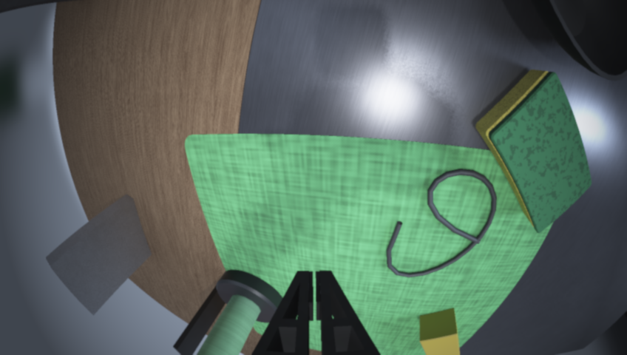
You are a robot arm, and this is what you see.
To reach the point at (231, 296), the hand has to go left.
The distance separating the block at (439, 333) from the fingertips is 19.0 cm.
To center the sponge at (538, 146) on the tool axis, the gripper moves 12.4 cm right and 5.7 cm up.
